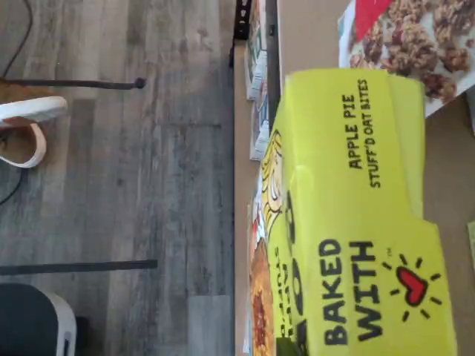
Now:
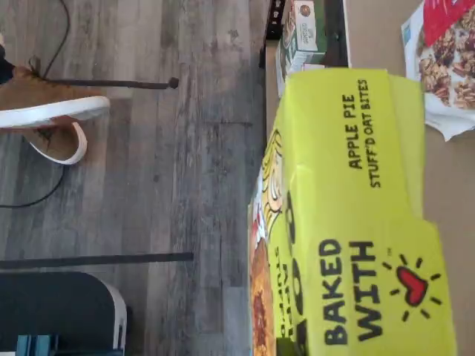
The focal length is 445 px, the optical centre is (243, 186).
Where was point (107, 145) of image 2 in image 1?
[69, 148]
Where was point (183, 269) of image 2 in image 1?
[146, 277]
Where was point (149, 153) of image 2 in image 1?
[113, 156]
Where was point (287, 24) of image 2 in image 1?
[252, 23]
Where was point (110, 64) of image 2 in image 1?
[74, 64]
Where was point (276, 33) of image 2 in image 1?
[244, 33]
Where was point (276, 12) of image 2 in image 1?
[243, 11]
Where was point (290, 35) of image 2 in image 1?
[255, 34]
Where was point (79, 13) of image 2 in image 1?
[42, 11]
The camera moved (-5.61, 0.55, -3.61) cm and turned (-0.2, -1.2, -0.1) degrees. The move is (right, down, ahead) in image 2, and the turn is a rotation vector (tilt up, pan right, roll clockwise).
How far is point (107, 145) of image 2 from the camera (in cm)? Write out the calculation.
Match in image 1: (69, 148)
Lens distortion: small
With the camera's turn undone = (69, 148) rotated by (0.2, 1.2, 0.1) degrees = (80, 146)
Parallax in x = 80 - 107 = -27 px
Pixels from centre = 80 - 243 = -163 px
Depth = (focal length * move right - pixels from centre * move ahead) / parallax = (445 * (-5.61) - (-163) * (-3.61)) / (-27) = (-2496.45 - 588.43) / (-27) = -3084.88 / (-27) = 114.3 cm
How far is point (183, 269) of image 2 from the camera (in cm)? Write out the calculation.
Match in image 1: (146, 277)
Lens distortion: small
With the camera's turn undone = (146, 277) rotated by (0.2, 1.2, 0.1) degrees = (156, 275)
Parallax in x = 156 - 183 = -27 px
Pixels from centre = 156 - 243 = -87 px
Depth = (focal length * move right - pixels from centre * move ahead) / parallax = (445 * (-5.61) - (-87) * (-3.61)) / (-27) = (-2496.45 - 314.07) / (-27) = -2810.52 / (-27) = 104.1 cm
